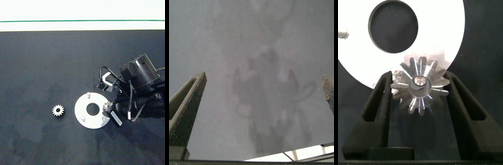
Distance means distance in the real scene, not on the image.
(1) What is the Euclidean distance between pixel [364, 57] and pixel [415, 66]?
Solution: 8.0 cm.
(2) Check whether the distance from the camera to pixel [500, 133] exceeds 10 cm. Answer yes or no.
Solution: No.
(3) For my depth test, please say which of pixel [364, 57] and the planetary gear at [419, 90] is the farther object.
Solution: Pixel [364, 57].
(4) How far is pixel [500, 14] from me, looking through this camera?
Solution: 14.8 cm.
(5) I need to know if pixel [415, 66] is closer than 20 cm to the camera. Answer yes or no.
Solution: Yes.
